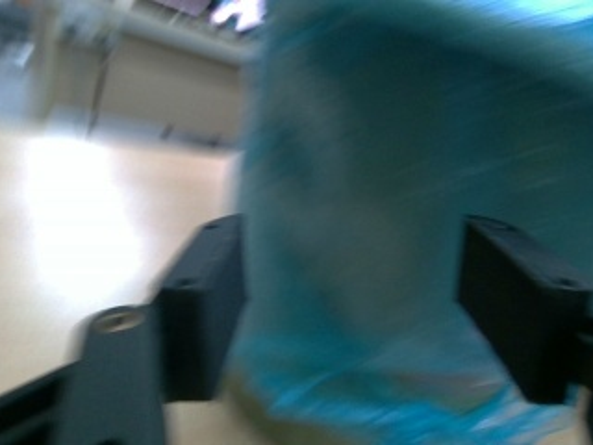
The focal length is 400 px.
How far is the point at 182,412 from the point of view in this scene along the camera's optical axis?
0.667 feet

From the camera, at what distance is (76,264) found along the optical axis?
0.276 m

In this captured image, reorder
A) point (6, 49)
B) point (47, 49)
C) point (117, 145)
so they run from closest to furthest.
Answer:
point (117, 145) < point (47, 49) < point (6, 49)

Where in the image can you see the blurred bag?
(369,186)

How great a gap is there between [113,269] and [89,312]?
47mm

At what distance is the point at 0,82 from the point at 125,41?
1.654 m

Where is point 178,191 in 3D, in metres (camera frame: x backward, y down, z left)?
(-0.428, -0.032, 0.122)

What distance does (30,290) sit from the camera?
0.794 feet

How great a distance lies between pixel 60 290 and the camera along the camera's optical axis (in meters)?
0.249

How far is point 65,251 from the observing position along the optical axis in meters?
0.284

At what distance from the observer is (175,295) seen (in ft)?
0.232

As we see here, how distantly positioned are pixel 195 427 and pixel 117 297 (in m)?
0.103

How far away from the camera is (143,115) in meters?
1.599

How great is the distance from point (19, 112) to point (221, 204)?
2.354 meters

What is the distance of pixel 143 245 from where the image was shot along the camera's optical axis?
32.0 centimetres

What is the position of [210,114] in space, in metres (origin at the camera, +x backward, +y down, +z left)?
(-1.740, -0.463, 0.364)

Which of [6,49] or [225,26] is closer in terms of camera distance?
[225,26]

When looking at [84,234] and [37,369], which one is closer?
[37,369]
